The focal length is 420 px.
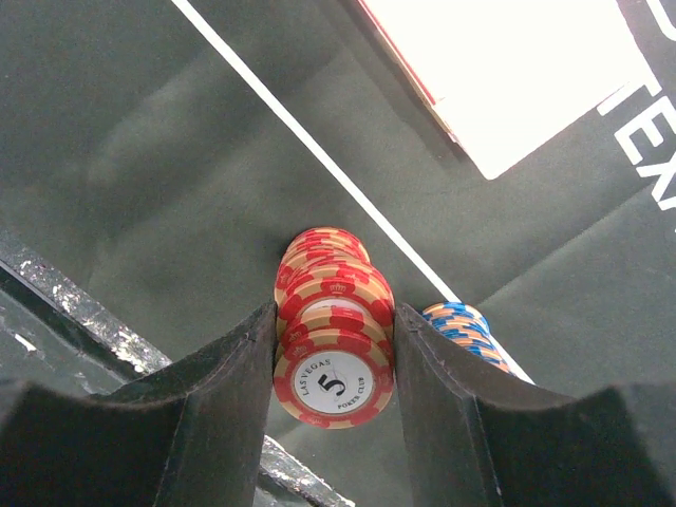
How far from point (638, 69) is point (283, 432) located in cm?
23.9

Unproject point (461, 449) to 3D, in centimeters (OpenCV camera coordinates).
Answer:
(2.0, 3.2, 6.8)

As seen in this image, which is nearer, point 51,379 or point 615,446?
point 615,446

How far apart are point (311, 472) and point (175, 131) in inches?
8.01

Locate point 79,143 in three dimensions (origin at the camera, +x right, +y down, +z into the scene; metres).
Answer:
(-0.109, -0.048, 0.173)

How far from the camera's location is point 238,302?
0.202 metres

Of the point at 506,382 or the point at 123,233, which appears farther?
the point at 123,233

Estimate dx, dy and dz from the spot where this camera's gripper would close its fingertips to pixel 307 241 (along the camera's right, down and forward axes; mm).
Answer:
(-11, -27, 24)

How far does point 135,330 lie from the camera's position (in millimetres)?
209

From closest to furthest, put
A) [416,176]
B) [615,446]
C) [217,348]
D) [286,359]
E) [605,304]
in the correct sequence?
[615,446], [217,348], [286,359], [416,176], [605,304]

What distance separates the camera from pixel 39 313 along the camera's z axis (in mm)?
215

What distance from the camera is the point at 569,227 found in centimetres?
18.3

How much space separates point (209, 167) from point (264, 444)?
0.163 meters

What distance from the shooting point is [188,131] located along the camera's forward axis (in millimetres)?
170

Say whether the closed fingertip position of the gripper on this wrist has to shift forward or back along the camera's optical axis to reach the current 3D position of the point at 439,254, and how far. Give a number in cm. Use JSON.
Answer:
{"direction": "forward", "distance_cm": 4.0}

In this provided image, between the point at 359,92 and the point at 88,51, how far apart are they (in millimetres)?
107

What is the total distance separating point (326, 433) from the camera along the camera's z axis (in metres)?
0.235

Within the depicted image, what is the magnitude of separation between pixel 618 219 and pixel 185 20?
0.196 meters

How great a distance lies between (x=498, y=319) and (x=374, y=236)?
0.075 meters

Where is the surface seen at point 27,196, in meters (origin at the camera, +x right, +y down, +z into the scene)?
(-0.139, -0.027, 0.183)

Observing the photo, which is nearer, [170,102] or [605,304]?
[170,102]

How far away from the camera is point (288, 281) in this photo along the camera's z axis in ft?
0.503

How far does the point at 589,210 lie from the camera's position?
0.588ft

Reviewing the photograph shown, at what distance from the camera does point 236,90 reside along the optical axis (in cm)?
16.3

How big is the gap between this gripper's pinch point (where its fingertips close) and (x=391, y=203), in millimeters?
59

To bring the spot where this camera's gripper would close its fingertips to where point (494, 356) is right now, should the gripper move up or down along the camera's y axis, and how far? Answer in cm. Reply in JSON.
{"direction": "down", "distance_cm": 2.0}

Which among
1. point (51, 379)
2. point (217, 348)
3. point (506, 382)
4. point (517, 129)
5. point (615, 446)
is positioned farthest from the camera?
point (51, 379)
